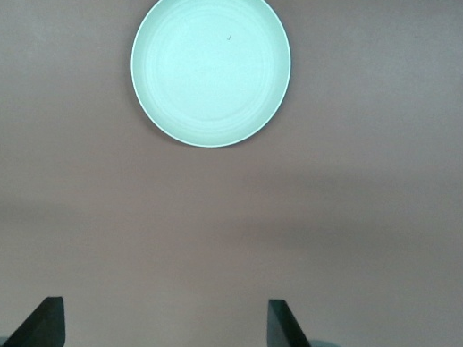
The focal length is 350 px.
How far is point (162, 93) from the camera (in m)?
0.511
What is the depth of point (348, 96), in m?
0.517
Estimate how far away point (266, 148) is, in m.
0.539
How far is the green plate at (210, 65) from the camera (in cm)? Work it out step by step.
True size ≈ 22.5 cm
Edge pixels: (131, 63), (290, 63)
Apparent size = 290 − 131 = 159 px
Distance from the camera = focal length × true size / apparent size = 350 × 22.5 / 159 = 49.5 cm
